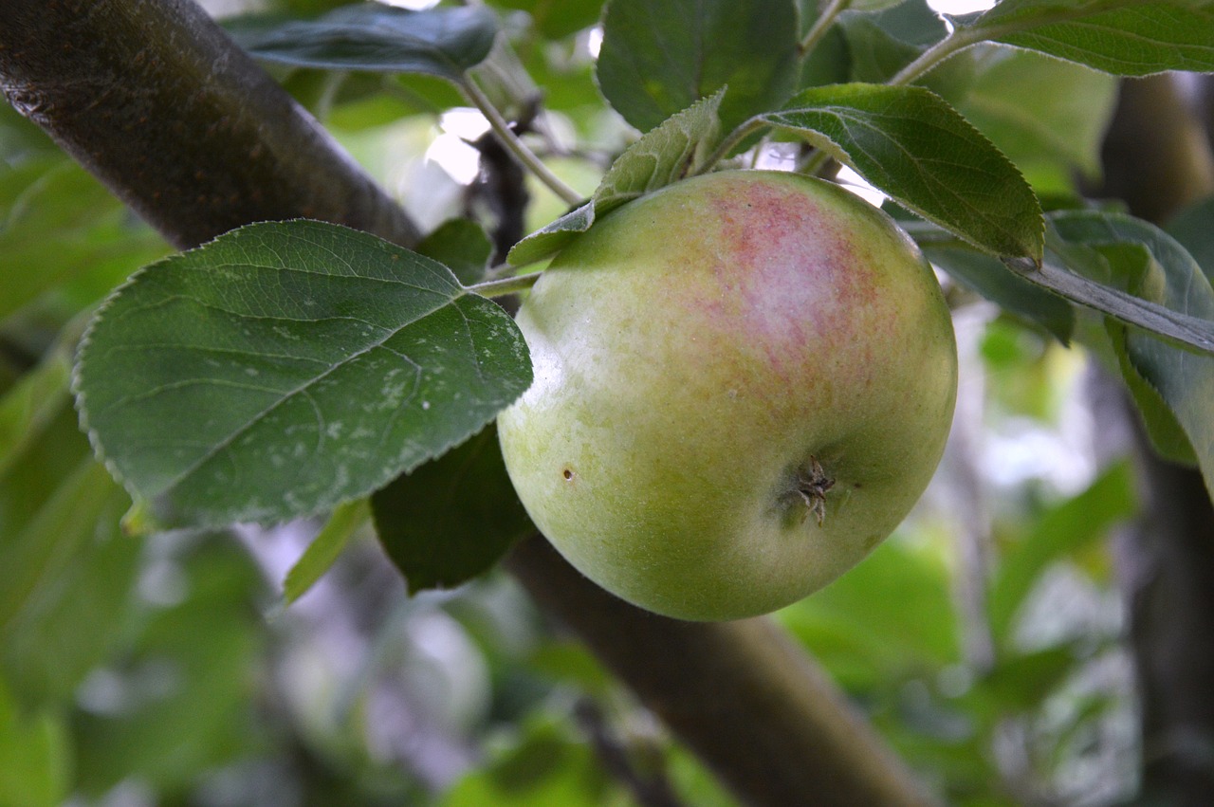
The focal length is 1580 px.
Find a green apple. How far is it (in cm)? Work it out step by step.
Pixel: (732, 394)
Opposite edges: (564, 554), (896, 226)
Apparent size = √((896 - 564)² + (554 - 226)²) = 467 px
Physical size ≈ 7.6 cm
Distance from the camera = focal length · physical size / apparent size = 1580 · 7.6 / 467 = 25.7 cm
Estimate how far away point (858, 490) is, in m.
0.28
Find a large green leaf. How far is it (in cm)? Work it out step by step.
Pixel: (290, 370)
Opposite edges: (79, 403), (520, 338)
Apparent size = √((520 - 79)² + (403 - 338)²) = 446 px
Physical size ≈ 6.7 cm
Distance from the camera = focal length · physical size / apparent size = 1580 · 6.7 / 446 = 23.7 cm
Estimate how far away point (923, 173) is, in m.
0.26
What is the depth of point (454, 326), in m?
0.26
